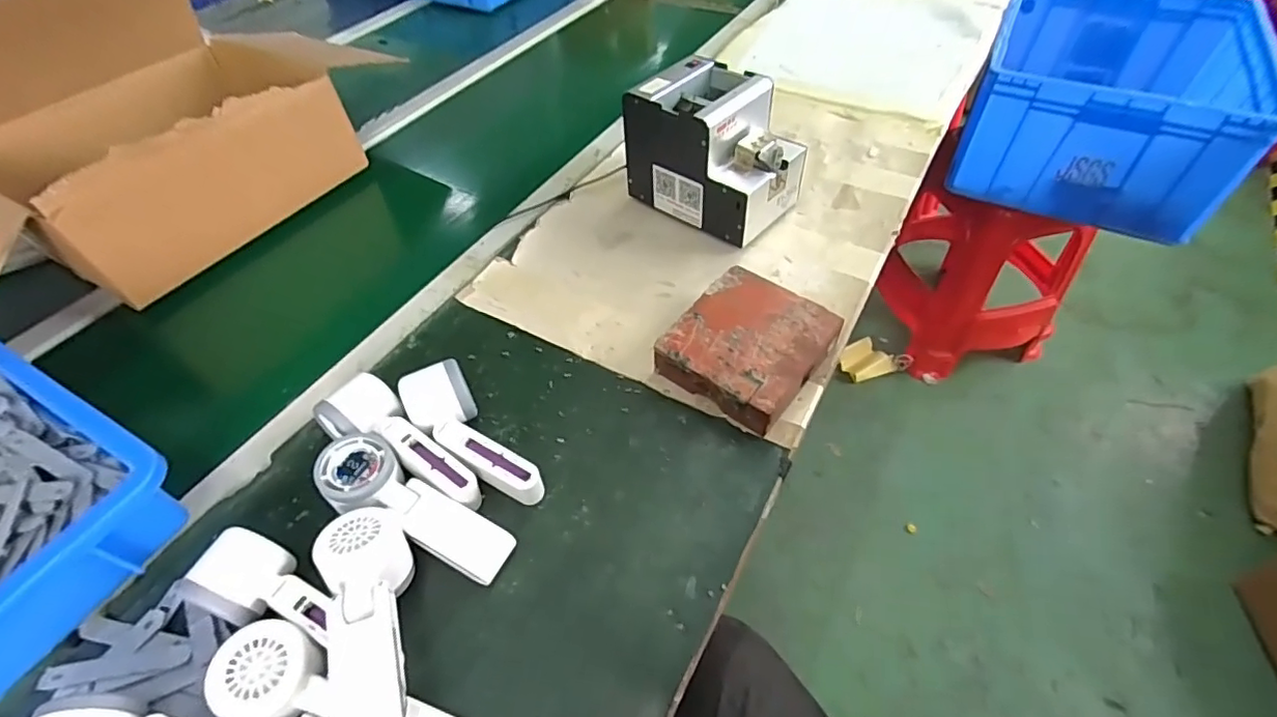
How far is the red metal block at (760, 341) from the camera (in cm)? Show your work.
Endpoints: (689, 307), (808, 380)
True size ≈ 13.6 cm
Size in the image = √((808 − 689)² + (380 − 307)²) = 140 px
Focal length ≈ 580 px
Distance = focal length × true size ÷ size in the image = 580 × 13.6 ÷ 140 = 56.3 cm
